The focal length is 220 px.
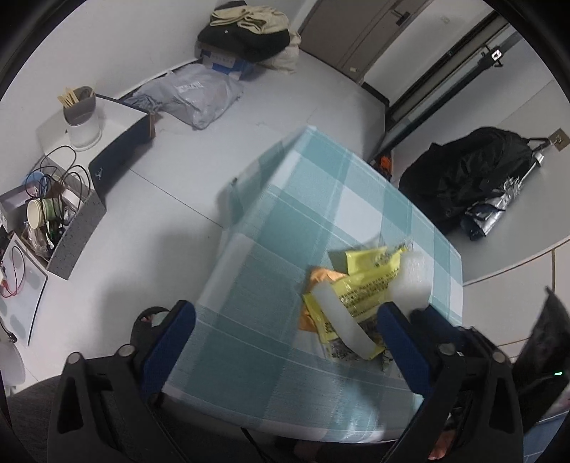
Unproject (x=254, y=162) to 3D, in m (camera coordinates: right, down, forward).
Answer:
(-0.060, -0.160, 0.415)

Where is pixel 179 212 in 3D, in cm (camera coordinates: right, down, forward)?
(-31.0, -8.9, 59.5)

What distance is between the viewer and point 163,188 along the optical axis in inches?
23.41

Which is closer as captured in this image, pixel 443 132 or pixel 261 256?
pixel 261 256

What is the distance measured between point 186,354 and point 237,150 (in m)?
0.769

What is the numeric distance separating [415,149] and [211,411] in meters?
1.214

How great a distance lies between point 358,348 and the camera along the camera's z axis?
7.21 inches

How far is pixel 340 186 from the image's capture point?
0.276 metres

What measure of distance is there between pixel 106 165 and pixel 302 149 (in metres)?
0.480

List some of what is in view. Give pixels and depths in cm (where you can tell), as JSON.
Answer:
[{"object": "grey plastic bag", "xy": [192, 93], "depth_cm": 61.4}, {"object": "teal checked tablecloth", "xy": [285, 228], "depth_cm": 21.6}, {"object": "orange wrapper", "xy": [320, 276], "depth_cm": 19.7}, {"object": "black bag", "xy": [473, 171]}, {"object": "white foam strip", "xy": [338, 320], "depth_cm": 17.9}, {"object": "cup", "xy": [83, 128]}]

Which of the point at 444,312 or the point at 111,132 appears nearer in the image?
the point at 444,312

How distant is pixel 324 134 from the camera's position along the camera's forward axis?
0.307 m

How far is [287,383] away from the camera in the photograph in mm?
164

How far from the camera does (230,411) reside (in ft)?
0.443

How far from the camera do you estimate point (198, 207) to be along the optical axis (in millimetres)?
627

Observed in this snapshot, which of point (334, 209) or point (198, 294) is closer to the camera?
point (334, 209)

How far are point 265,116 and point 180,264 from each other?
0.767 meters

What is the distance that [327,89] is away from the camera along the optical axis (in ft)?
4.400
